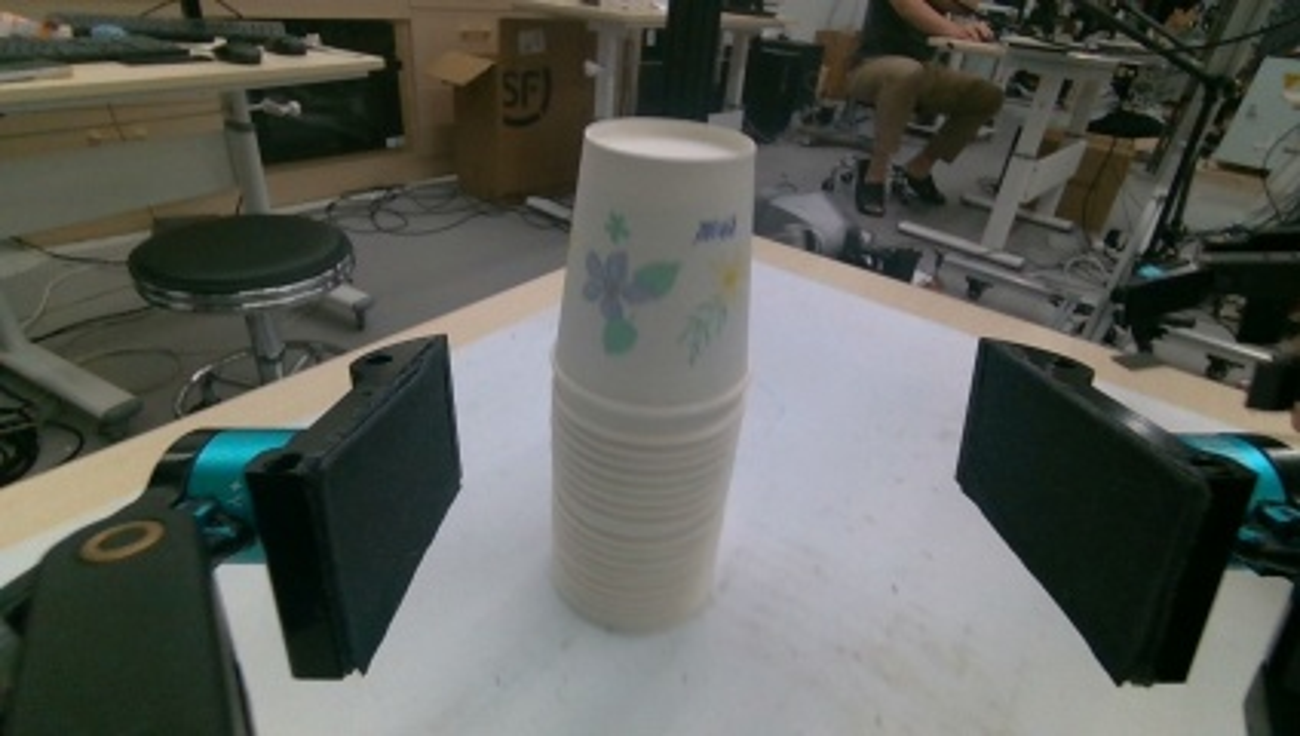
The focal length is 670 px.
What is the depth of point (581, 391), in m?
0.223
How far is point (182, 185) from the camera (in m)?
1.561
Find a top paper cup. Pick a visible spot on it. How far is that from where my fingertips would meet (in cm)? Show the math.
Where the fingertips would meet: pixel (711, 404), depth ≈ 11.2 cm
Top paper cup: pixel (651, 345), depth ≈ 20.5 cm
Ahead = object depth - fingertip depth = 20.5 - 11.2 = 9.3 cm
Right of the fingertips ≈ -0.9 cm
Down from the fingertips ≈ -1.3 cm
Distance = √(ahead² + right² + down²) = √(9.3² + (-0.9)² + (-1.3)²) = 9.4 cm
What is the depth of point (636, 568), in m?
0.251
